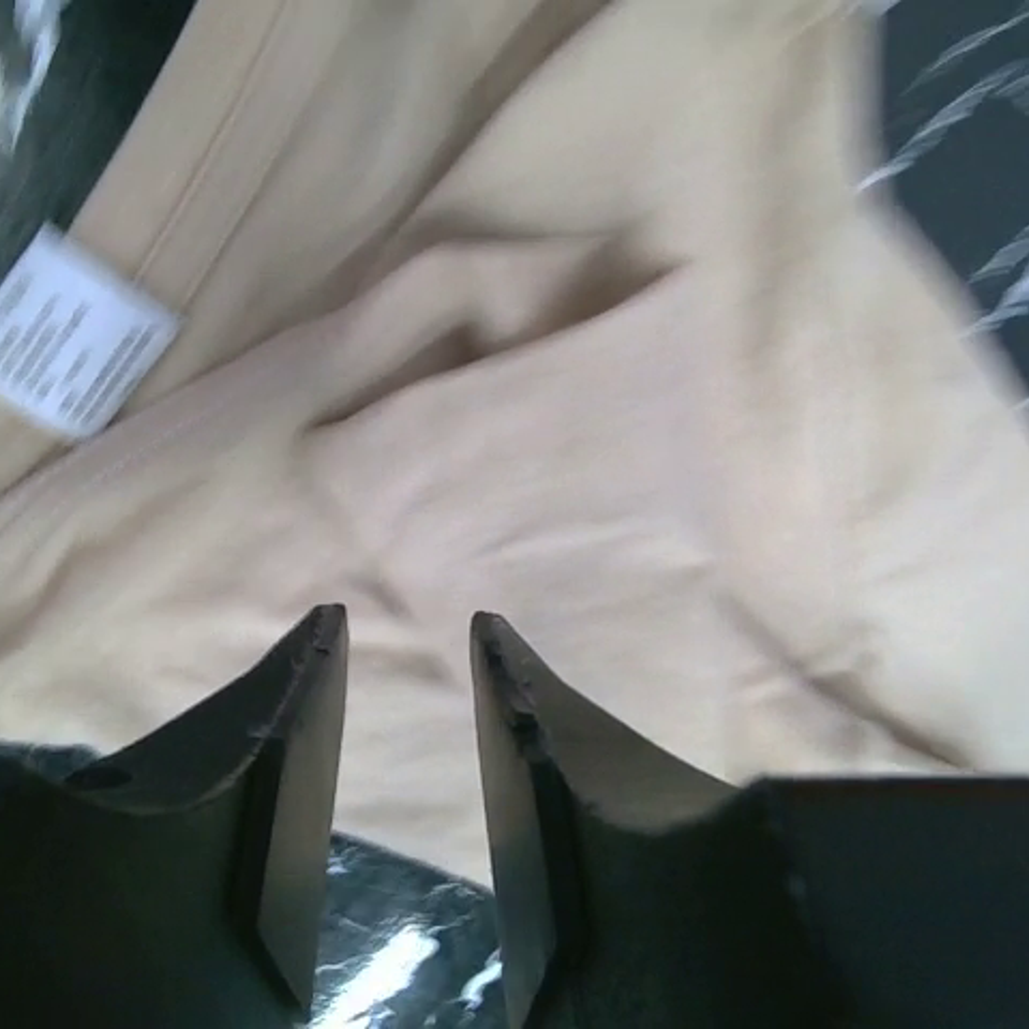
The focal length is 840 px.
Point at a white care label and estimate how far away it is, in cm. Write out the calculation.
Pixel: (63, 333)
Edges: (18, 411), (113, 273)
Size in the image = sqrt((113 - 18)^2 + (411 - 273)^2) = 168 px
Actual size: about 3.3 cm
Distance from the camera = focal length * actual size / size in the image = 840 * 3.3 / 168 = 16.5 cm
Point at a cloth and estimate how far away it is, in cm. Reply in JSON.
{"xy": [631, 470], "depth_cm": 20.3}
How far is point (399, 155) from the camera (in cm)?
15.6
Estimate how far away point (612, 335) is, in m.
0.185
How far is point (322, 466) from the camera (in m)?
0.181
